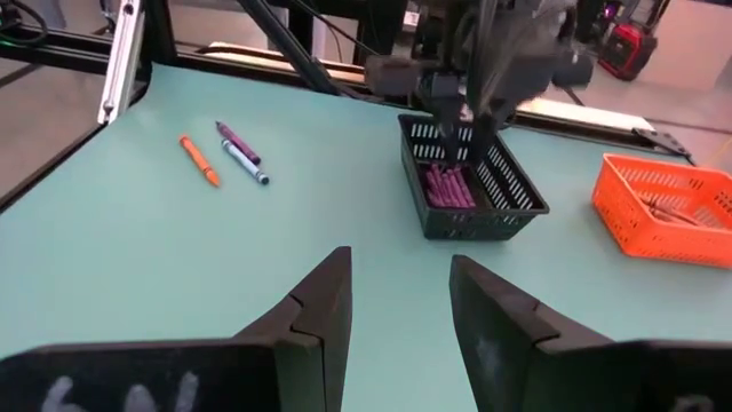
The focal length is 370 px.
Input: In this photo, does the surface at (280, 277) lie less than 6 inches from the point the shot was taken from? Yes or no?
Output: No.
Input: Depth comparison between the surface at (491, 174) and the surface at (530, 38): which is farther? Tell me briefly.
Output: The surface at (491, 174) is the more distant one.
Input: How far is the surface at (530, 38) to the surface at (78, 38)? Tell me briefly.
Output: ~23 inches
Input: For the surface at (682, 283) and the surface at (78, 38), whose distance to the camera is larger? Tell me briefly.
Output: The surface at (78, 38), by depth.
Input: Depth reading at the surface at (327, 177)? Tell me briefly.
Output: Around 15 inches.
Input: Has the surface at (627, 232) got more than 6.1 inches of space between it and the camera? Yes or no?
Output: Yes.
